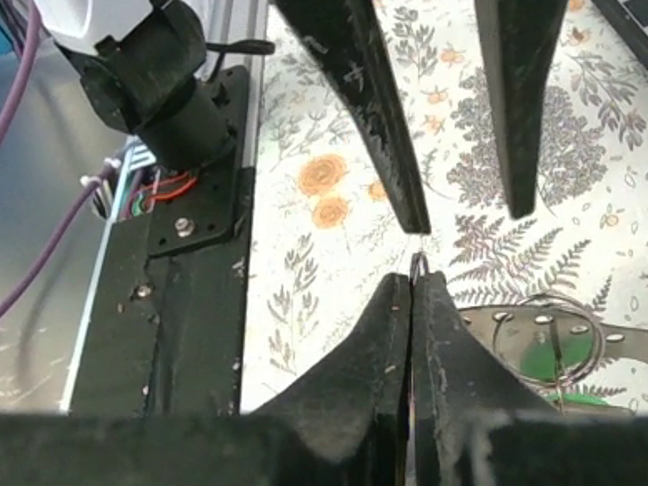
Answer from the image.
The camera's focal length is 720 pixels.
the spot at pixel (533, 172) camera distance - 16.9 centimetres.
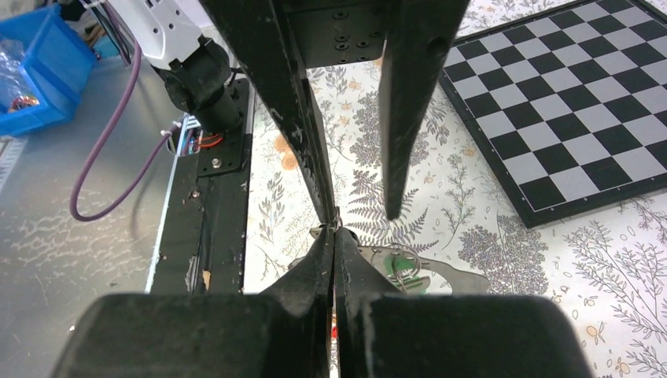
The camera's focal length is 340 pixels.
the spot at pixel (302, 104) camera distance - 12.5 centimetres.
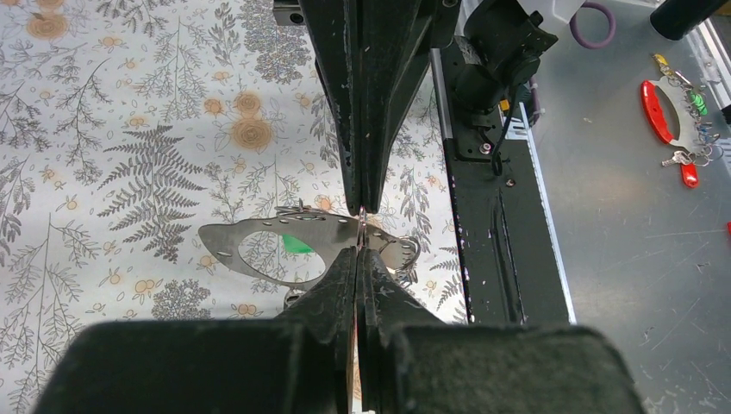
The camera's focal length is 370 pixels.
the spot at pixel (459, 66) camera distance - 51.3 centimetres.
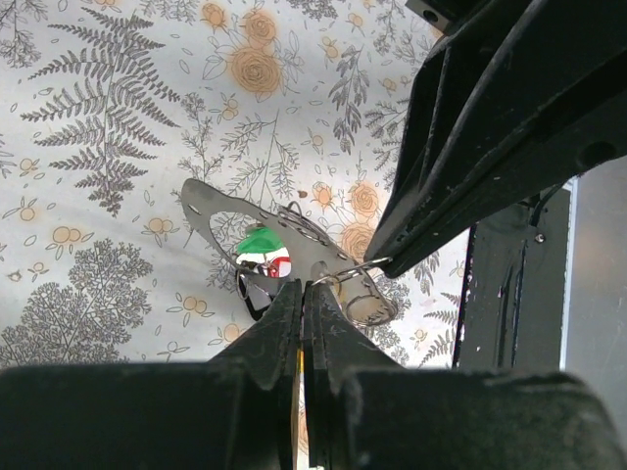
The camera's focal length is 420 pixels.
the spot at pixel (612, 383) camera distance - 43.2 centimetres.
